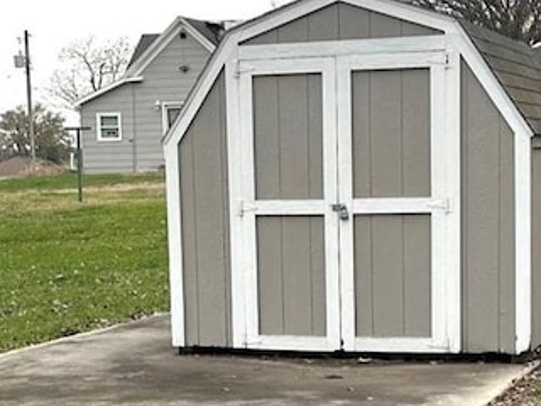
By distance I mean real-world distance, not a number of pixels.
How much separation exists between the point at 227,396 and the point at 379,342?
52.2 inches

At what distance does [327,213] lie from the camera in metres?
7.03

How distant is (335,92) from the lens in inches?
274

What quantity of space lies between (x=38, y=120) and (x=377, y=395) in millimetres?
54730

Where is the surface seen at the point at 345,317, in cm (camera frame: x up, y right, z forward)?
(-77, 51, 704)

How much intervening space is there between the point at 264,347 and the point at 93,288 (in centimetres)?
487

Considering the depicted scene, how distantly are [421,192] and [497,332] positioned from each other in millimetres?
1036

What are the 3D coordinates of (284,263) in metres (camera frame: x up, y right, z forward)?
(-0.41, 0.10, 7.18)

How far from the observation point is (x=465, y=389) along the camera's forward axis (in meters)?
6.03

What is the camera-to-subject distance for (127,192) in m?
25.7

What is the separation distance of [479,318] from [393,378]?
77 centimetres

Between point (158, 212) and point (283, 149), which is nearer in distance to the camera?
point (283, 149)

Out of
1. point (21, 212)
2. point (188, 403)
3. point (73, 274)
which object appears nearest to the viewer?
point (188, 403)

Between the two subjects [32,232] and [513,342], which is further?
[32,232]

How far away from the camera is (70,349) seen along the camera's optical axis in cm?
796

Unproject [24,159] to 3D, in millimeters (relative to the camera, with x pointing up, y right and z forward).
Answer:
(2412, -13818, 59813)

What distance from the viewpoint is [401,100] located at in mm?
6872

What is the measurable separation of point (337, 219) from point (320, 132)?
0.59 metres

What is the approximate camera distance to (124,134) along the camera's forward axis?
3180 centimetres

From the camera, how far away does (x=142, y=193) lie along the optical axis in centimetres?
2475

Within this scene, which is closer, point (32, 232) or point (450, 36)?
point (450, 36)

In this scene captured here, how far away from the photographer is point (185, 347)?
24.7 ft

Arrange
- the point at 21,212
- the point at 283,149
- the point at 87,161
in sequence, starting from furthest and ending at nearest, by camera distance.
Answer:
the point at 87,161
the point at 21,212
the point at 283,149
